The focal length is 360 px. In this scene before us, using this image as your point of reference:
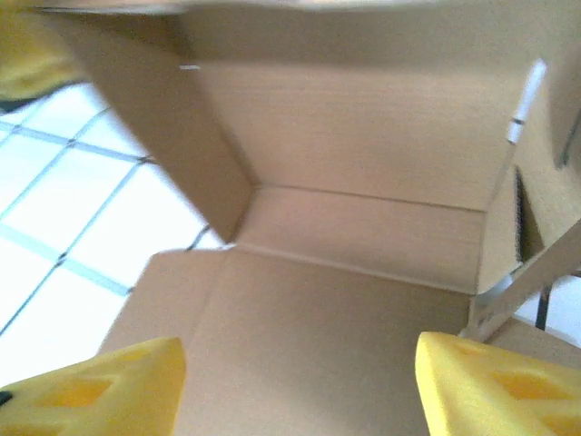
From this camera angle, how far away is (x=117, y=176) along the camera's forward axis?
30.5 cm

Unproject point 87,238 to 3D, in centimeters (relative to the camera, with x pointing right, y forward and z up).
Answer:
(-15.5, 27.3, -1.3)

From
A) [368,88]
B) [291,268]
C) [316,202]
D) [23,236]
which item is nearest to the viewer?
[368,88]

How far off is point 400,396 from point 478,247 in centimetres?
8.9

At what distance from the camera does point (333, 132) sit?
0.615 feet

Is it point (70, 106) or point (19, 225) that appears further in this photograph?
point (70, 106)

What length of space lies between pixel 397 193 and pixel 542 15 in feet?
0.37

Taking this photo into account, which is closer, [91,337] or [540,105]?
[540,105]

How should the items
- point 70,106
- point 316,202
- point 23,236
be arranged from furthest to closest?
point 70,106, point 23,236, point 316,202

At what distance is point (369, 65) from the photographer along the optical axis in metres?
0.15

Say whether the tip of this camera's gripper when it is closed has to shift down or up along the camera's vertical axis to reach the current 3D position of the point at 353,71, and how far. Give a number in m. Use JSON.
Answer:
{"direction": "up", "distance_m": 0.099}

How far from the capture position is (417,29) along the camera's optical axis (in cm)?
13.1

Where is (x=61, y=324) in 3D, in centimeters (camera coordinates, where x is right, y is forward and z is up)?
(-15.1, 23.5, -6.8)

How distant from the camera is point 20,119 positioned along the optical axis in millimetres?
402

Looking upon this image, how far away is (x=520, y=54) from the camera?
0.421 ft

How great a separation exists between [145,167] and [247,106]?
0.15 m

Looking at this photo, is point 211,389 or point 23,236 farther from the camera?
point 23,236

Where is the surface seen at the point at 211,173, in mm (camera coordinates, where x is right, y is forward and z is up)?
(-46, 209, 28)

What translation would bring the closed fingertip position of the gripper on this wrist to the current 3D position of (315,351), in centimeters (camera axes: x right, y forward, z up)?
(1.1, 9.3, -3.3)

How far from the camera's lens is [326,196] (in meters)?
0.24

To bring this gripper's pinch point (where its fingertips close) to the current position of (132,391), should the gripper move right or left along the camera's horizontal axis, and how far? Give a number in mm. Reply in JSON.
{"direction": "left", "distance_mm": 32}

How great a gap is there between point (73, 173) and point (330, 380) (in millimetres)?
288

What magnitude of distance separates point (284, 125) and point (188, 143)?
5.2 centimetres

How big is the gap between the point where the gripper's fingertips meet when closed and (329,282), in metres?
0.11

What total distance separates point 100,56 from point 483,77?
0.15 meters

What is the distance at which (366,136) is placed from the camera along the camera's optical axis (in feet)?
0.60

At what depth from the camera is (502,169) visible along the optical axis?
0.17m
